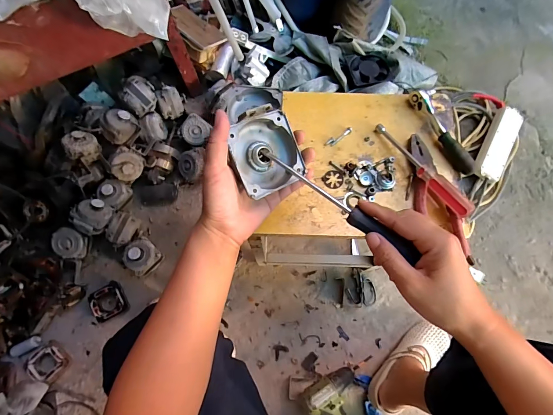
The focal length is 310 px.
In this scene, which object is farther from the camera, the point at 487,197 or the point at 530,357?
the point at 487,197

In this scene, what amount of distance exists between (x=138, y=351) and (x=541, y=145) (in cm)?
120.2

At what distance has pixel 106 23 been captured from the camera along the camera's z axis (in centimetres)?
29.8

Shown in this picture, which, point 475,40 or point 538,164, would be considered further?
point 475,40

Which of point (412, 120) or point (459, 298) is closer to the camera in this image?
point (459, 298)

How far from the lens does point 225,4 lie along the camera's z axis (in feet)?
3.082

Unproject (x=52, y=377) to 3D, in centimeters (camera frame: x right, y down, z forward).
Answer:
(-54.3, 41.2, 75.4)

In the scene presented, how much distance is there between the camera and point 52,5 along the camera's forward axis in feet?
0.991

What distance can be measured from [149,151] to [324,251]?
0.560 m

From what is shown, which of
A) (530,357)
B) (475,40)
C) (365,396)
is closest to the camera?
(530,357)

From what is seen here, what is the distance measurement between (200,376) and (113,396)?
7.7 centimetres

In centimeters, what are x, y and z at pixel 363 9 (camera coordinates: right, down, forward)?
(23.6, -53.7, 84.6)

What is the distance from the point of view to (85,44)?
14.21 inches

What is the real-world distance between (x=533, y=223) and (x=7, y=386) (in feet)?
4.672

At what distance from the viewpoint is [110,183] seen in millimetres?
845

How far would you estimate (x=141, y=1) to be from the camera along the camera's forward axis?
292 millimetres

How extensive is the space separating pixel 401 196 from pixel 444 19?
1014mm

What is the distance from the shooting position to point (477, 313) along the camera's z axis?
0.275m

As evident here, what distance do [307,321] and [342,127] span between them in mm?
532

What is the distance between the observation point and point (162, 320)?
0.304m

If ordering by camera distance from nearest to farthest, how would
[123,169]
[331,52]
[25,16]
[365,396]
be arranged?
[25,16], [365,396], [123,169], [331,52]

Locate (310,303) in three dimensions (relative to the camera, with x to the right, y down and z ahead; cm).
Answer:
(8.9, 25.4, 82.1)

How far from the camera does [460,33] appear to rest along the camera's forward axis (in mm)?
1123
